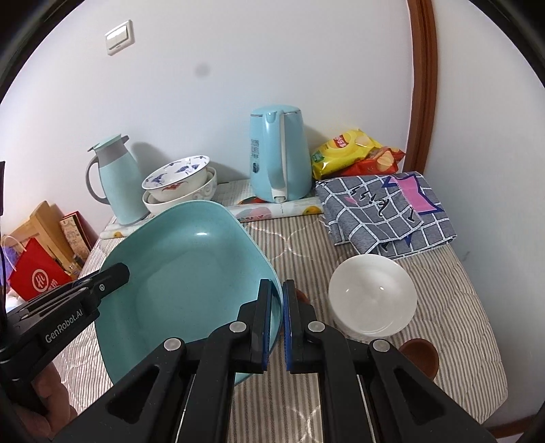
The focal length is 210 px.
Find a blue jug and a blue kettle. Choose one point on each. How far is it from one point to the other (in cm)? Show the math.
Blue jug: pixel (120, 174), depth ≈ 40.4 cm
Blue kettle: pixel (281, 174), depth ≈ 36.8 cm
Offset across the image ≈ 40.3 cm
Depth offset = 40.4 − 36.8 = 3.6 cm
Distance = √(offset across the image² + depth offset²) = √(40.3² + 3.6²) = 40.5 cm
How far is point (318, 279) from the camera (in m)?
0.326
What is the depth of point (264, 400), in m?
0.199
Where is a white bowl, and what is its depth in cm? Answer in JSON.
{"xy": [371, 299], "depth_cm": 27.4}
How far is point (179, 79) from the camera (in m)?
0.383
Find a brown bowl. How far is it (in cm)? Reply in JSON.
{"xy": [419, 351], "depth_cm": 19.5}
